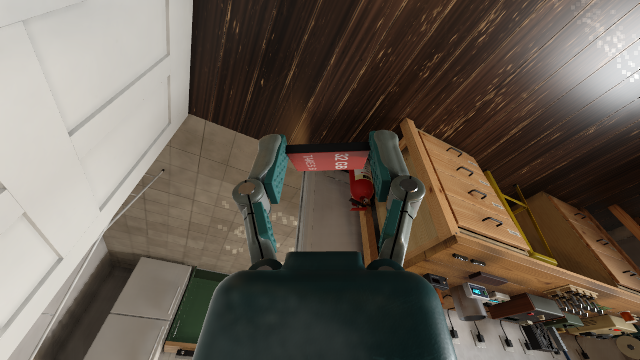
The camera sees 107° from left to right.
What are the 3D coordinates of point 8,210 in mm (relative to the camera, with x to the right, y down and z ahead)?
(-687, 67, 524)

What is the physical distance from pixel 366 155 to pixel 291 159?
0.040 meters

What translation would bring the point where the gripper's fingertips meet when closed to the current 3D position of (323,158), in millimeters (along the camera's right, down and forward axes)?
(-2, 1, 9)

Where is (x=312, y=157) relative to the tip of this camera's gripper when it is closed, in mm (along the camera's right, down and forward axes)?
(-8, 0, 8)

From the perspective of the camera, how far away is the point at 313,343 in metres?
0.049

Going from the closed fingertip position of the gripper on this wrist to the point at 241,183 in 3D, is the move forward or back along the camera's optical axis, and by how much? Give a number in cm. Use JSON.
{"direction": "back", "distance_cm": 2.1}

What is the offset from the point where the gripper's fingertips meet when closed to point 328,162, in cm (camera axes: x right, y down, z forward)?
(0.1, 0.2, 1.7)

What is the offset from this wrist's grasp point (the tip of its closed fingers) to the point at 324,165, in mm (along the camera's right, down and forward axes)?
(-1, 4, 23)

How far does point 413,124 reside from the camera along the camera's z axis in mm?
1467

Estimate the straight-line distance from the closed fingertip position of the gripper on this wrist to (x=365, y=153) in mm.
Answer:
20

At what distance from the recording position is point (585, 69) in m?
1.247

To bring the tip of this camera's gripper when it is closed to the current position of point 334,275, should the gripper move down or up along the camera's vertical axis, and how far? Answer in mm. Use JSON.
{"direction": "down", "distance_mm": 36}

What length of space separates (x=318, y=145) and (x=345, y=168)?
35mm

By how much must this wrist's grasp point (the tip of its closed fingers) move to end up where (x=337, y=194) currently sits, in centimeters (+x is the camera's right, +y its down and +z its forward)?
(11.9, 11.4, 155.2)

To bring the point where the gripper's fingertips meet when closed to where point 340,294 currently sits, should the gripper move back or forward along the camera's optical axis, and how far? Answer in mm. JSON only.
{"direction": "back", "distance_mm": 65}

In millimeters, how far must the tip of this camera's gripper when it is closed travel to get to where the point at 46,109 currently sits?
761

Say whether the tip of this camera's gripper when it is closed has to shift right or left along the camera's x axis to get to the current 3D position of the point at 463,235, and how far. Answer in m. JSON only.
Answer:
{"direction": "right", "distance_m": 0.595}

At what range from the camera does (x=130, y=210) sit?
7.626ft

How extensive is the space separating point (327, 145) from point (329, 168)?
31 mm

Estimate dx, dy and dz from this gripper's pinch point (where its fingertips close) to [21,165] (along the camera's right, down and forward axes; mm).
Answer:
(-657, -19, 401)
